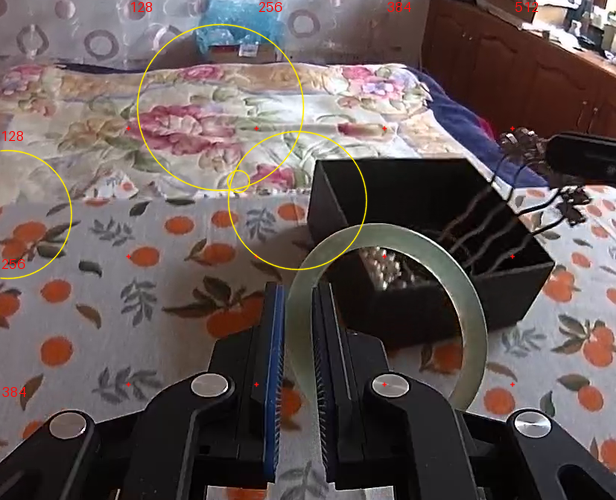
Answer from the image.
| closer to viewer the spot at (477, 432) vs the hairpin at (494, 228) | The spot at (477, 432) |
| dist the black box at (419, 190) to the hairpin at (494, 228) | 6.8 cm |
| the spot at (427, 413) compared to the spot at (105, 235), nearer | The spot at (427, 413) |
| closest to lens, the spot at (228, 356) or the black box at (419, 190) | The spot at (228, 356) |
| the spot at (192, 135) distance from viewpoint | 102.4 cm |
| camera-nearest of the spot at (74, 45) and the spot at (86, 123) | The spot at (86, 123) |
